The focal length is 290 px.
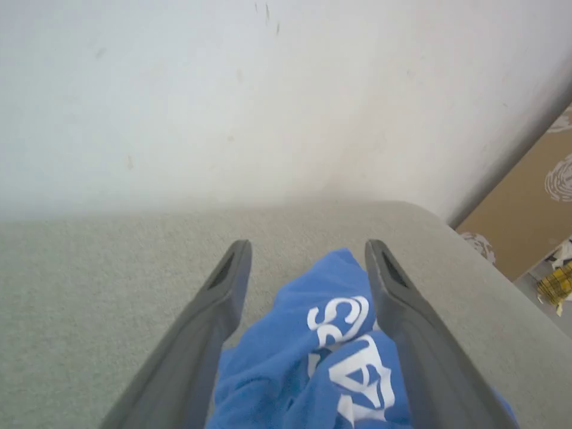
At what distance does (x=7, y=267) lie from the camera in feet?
0.78

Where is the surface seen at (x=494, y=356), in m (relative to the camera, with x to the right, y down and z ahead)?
(0.243, 0.167, 0.320)

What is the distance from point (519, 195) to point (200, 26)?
858mm

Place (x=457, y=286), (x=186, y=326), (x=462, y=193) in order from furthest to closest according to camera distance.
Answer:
(x=462, y=193) → (x=457, y=286) → (x=186, y=326)

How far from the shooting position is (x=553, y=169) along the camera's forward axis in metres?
0.66

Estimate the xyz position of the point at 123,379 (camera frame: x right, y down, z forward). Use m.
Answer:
(-0.102, 0.104, 0.194)

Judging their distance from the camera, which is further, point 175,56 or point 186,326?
point 175,56

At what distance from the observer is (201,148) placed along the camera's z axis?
0.41m

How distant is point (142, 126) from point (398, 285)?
14.45 inches

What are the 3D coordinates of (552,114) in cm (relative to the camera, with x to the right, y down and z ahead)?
(72.8, -27.6, 71.1)

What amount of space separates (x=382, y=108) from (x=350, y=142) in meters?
0.08

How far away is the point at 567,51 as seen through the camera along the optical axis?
548 mm

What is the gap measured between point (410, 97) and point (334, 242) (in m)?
0.30

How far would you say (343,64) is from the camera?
397 mm

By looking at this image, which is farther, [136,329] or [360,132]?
[360,132]

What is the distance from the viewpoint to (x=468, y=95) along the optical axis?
534 millimetres

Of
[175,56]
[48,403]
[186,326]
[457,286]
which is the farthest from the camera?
[457,286]

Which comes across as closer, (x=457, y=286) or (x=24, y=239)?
(x=24, y=239)

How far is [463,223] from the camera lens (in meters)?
0.88

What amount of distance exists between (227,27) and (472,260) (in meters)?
0.53

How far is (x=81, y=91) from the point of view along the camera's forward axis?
313 millimetres

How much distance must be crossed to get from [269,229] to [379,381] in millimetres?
231

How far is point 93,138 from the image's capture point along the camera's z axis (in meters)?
0.35
